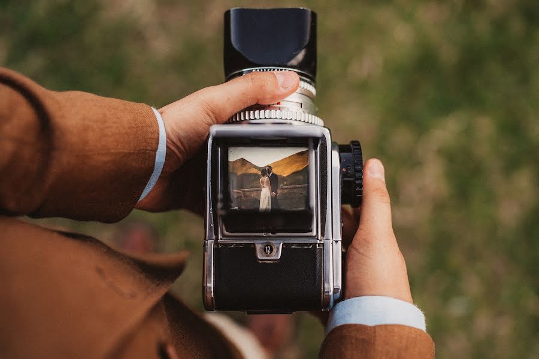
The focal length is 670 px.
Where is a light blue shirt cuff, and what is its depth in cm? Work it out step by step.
Pixel: (375, 312)
Edges: (329, 312), (424, 316)
Size in pixels = √((424 − 329)² + (316 − 312)²) = 95 px
Actual size ≈ 6.6 cm
Distance = focal length × actual size / size in pixels = 670 × 6.6 / 95 = 46.5 cm
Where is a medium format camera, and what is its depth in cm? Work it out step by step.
Pixel: (275, 178)
Edges: (275, 312), (279, 8)
Size in pixels = √((279 − 275)² + (312 − 8)²) = 304 px
Actual size ≈ 21.4 cm
Distance = focal length × actual size / size in pixels = 670 × 21.4 / 304 = 47.2 cm
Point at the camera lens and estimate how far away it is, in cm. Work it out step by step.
Pixel: (273, 54)
Edges: (256, 9), (299, 121)
Size in pixels = √((299 − 256)² + (121 − 9)²) = 120 px
Actual size ≈ 9.0 cm
Distance = focal length × actual size / size in pixels = 670 × 9.0 / 120 = 50.2 cm
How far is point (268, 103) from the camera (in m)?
0.497
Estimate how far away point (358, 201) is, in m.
0.507
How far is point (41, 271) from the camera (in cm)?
40.4
